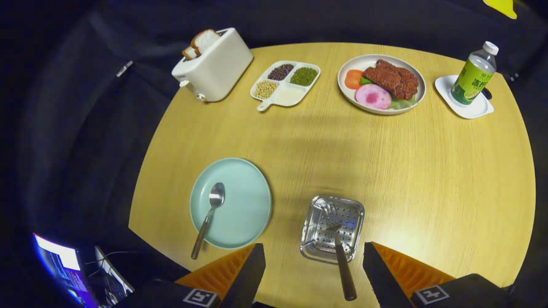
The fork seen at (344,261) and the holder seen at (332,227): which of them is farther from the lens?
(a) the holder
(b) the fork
a
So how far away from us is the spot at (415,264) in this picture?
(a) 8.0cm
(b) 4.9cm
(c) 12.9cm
a
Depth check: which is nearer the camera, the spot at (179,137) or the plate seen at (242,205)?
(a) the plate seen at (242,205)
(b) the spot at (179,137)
a
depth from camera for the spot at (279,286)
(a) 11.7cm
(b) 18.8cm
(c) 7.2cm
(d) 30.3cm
d
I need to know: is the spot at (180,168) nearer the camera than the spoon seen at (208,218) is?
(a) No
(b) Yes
a
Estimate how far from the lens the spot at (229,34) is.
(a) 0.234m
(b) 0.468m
b
